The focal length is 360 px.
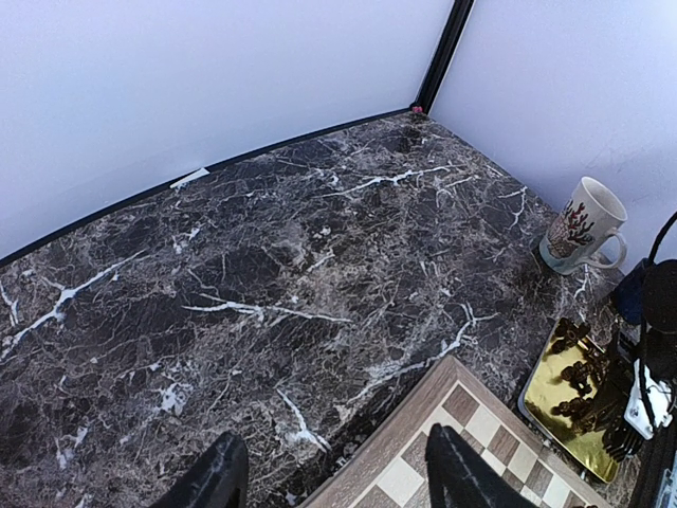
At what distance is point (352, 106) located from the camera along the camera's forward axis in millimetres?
650

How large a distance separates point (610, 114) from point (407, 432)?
0.68 meters

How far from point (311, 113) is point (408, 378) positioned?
452mm

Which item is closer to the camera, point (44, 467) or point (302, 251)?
point (44, 467)

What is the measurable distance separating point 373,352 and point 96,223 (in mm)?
350

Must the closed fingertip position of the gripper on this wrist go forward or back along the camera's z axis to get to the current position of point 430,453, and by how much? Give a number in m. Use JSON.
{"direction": "back", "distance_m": 0.017}

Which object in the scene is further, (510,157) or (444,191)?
(510,157)

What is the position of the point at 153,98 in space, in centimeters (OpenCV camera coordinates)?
(-20.8, -18.5, 36.9)

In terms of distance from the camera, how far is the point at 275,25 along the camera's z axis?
413 millimetres

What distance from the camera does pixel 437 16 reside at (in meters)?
0.62

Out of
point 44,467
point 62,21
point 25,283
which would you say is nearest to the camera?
point 44,467

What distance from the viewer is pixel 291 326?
0.35m

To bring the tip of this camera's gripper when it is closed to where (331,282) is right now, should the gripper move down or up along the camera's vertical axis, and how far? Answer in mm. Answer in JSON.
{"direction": "up", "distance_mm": 25}

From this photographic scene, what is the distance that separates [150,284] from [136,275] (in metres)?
0.02

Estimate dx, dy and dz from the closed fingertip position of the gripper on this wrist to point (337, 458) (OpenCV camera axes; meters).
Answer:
(0.005, 0.118, 0.183)

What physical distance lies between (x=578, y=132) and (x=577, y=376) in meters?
0.49

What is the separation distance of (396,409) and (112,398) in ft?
0.81

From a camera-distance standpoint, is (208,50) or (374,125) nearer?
(208,50)

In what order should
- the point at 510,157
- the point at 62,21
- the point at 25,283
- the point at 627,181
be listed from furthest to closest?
1. the point at 510,157
2. the point at 627,181
3. the point at 25,283
4. the point at 62,21

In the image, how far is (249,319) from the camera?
0.34 meters

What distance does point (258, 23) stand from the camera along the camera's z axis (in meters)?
0.39

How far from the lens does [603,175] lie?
22.65 inches

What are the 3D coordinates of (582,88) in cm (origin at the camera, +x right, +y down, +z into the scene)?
(49.4, -32.6, 53.8)

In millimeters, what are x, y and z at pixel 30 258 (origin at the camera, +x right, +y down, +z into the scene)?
(-345, 4, 319)

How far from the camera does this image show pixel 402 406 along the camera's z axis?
0.28 metres

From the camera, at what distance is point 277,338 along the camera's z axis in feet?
1.11

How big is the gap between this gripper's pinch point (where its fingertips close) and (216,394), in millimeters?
232
